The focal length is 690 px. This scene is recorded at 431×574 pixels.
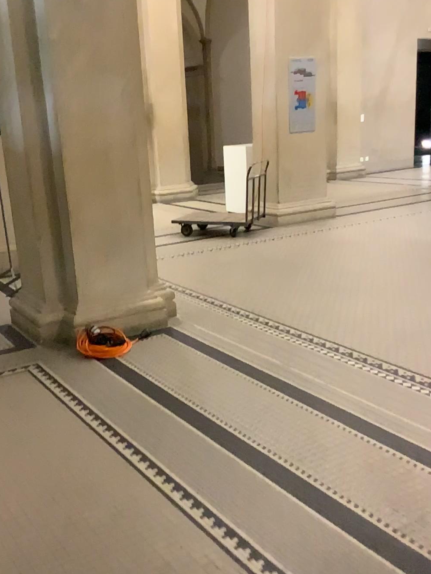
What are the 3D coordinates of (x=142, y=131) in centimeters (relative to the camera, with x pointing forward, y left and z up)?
(488, 52, 109)

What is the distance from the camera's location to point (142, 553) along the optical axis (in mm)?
2466

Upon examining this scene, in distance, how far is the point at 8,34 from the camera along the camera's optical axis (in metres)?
4.45

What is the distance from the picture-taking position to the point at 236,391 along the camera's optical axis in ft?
12.8

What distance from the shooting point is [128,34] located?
184 inches

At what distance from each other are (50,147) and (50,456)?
2229 mm

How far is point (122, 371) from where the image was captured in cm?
430

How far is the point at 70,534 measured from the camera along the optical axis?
2600mm

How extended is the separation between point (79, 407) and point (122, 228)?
1593 millimetres

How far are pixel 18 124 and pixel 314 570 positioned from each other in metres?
3.49

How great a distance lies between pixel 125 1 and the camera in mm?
4613

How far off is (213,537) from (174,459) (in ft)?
2.10

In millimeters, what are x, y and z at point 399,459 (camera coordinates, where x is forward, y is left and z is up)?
(3023, -803, -756)

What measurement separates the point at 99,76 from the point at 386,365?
8.62ft

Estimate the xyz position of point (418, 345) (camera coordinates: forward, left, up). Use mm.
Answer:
(4399, -1289, -375)

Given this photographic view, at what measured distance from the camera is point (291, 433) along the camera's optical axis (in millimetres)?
3341

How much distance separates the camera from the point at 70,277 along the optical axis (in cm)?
474
